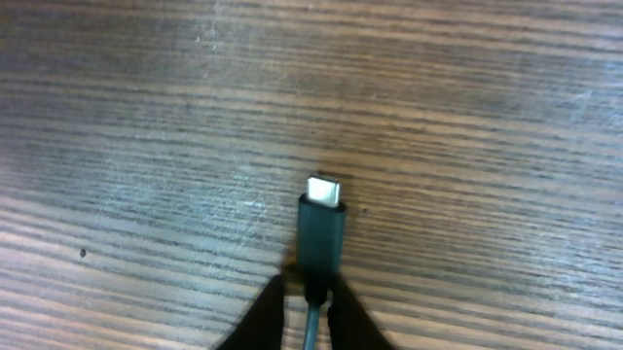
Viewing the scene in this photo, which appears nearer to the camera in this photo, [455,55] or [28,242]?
[455,55]

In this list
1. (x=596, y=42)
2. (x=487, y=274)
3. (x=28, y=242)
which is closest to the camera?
(x=596, y=42)

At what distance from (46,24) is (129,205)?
0.051 meters

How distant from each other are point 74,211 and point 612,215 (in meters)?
0.150

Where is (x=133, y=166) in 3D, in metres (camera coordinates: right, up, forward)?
(-0.050, 0.002, 0.090)

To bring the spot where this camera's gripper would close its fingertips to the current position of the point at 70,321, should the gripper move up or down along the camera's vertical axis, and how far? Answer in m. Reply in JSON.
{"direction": "down", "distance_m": 0.023}

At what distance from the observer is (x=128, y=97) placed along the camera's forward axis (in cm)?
8.1

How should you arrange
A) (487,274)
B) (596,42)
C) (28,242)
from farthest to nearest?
1. (28,242)
2. (487,274)
3. (596,42)

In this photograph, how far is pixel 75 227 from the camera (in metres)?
0.103

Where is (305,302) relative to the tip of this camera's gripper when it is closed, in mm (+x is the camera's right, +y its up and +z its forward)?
(-1, -6, 4)

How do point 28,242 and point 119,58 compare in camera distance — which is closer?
point 119,58

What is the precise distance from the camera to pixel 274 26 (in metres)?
0.069

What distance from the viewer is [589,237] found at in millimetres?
78

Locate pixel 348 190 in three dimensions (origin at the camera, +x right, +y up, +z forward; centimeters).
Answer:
(1.0, -0.4, 8.2)

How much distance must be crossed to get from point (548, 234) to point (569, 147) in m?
0.023

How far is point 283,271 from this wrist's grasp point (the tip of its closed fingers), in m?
0.009

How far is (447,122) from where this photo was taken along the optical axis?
0.072 metres

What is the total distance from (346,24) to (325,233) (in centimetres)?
5.1

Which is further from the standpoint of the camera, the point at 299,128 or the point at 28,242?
the point at 28,242

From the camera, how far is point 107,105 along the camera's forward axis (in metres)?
0.083

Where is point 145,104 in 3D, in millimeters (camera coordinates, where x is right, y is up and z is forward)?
(-42, 18, 81)

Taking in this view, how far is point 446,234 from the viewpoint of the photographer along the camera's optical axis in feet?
0.274

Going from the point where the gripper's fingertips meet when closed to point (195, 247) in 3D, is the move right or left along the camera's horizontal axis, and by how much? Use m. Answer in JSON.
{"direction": "left", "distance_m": 0.035}

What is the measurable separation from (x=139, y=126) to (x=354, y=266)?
71mm

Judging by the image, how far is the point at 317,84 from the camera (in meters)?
0.073

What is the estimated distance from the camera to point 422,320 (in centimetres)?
9.6

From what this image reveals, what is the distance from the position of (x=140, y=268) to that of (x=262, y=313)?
2.39 inches
